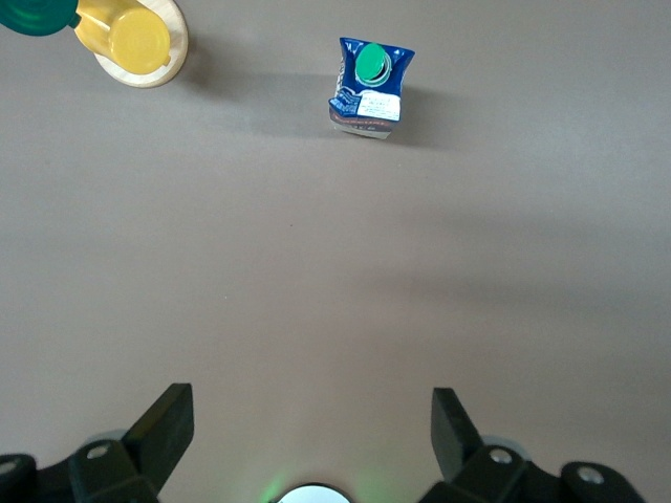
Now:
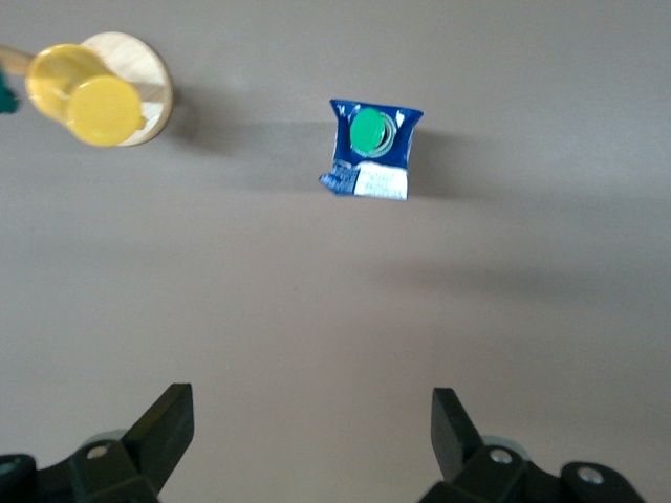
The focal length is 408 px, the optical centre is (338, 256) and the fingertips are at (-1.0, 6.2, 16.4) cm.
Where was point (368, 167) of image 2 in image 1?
[368, 94]
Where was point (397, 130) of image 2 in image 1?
[393, 66]
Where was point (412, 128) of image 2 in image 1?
[405, 64]
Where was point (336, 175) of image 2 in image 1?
[342, 98]
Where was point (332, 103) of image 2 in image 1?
[341, 40]
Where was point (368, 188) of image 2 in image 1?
[368, 110]
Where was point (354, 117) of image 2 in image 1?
[360, 51]
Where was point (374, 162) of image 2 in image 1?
[374, 91]
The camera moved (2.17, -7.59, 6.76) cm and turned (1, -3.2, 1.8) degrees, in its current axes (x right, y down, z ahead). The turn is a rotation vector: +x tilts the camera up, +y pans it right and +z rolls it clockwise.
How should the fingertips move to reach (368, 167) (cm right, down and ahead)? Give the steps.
Match in image 1: (368, 94)
Lens distortion: small
Corrected for the turn = (368, 94) rotated by (-1, 3.2, -1.8) degrees = (386, 100)
Parallax in y = 100 − 167 = -67 px
Pixels from centre = 100 − 256 = -156 px
Depth = (focal length × move down − pixels from centre × move ahead) / parallax = (408 × (-7.59) − (-156) × 6.76) / (-67) = (-3096.72 − (-1054.56)) / (-67) = -2042.16 / (-67) = 30.5 cm
Right of the camera = (x − centre x) × depth / focal length = (368 − 338) × 30.5 / 408 = 2.2 cm
Down from the camera = (y − centre y) × depth / focal length = (167 − 256) × 30.5 / 408 = -6.7 cm
Offset = (right, down, depth) − fingertips = (2.2, -6.7, 30.5) − (-1.0, 6.2, 16.4) = (3.2, -12.9, 14.1) cm
Is that point where the fingertips would close? no
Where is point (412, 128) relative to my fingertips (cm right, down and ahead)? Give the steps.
Match in image 1: (405, 64)
Lens distortion: small
Corrected for the turn = (405, 64) rotated by (-1, 3.2, -1.8) degrees = (422, 68)
Parallax in y = 68 − 128 = -60 px
Pixels from centre = 68 − 256 = -188 px
Depth = (focal length × move down − pixels from centre × move ahead) / parallax = (408 × (-7.59) − (-188) × 6.76) / (-60) = (-3096.72 − (-1270.88)) / (-60) = -1825.84 / (-60) = 30.4 cm
Right of the camera = (x − centre x) × depth / focal length = (412 − 338) × 30.4 / 408 = 5.5 cm
Down from the camera = (y − centre y) × depth / focal length = (128 − 256) × 30.4 / 408 = -9.5 cm
Offset = (right, down, depth) − fingertips = (5.5, -9.5, 30.4) − (-1.0, 6.2, 16.4) = (6.5, -15.7, 14.0) cm
Is that point where the fingertips would close? no
